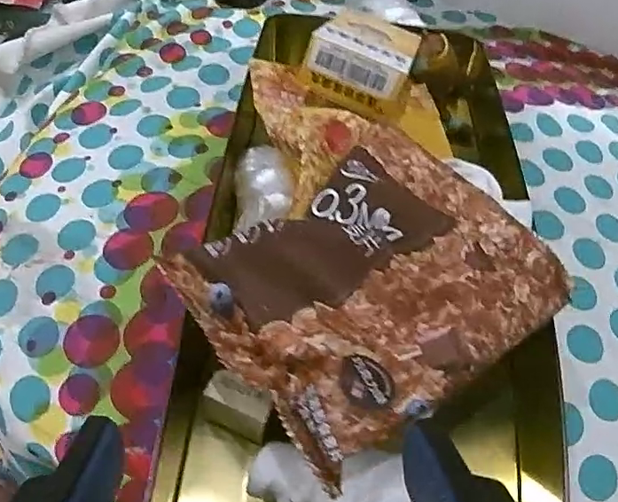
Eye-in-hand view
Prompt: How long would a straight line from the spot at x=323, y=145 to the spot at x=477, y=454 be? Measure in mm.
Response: 165 mm

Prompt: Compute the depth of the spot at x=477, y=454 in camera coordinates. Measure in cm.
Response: 23.1 cm

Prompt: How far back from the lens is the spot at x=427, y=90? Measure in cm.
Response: 33.1 cm

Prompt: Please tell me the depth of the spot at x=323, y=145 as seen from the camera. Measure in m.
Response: 0.264 m

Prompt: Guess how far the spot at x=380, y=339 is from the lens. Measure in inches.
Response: 7.4 in

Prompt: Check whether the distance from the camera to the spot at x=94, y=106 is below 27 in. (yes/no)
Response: yes

